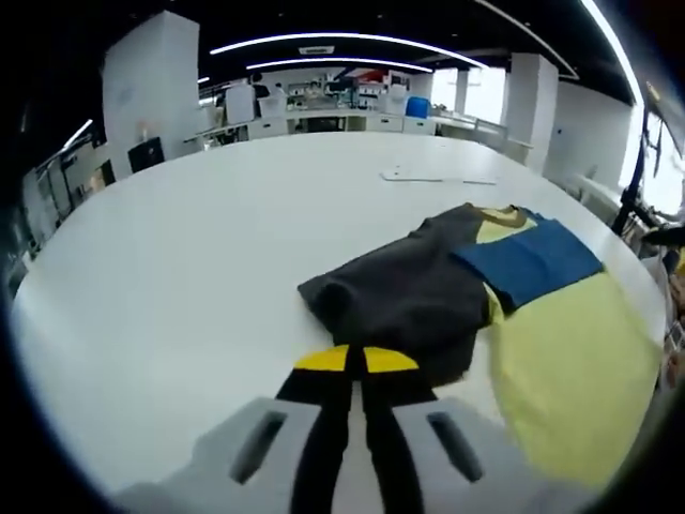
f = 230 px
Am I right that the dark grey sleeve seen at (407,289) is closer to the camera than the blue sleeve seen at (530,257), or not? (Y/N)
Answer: Y.
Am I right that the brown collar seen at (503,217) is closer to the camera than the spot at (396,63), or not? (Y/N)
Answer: Y.
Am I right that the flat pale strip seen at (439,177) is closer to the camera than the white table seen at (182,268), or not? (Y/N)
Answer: N.
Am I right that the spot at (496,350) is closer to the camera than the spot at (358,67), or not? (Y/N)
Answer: Y.
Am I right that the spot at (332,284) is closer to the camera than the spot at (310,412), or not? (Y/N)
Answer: N.
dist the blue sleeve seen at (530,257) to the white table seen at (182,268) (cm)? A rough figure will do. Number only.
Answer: 43
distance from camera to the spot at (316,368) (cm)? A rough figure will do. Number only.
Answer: 8
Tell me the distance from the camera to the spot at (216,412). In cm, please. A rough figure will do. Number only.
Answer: 10
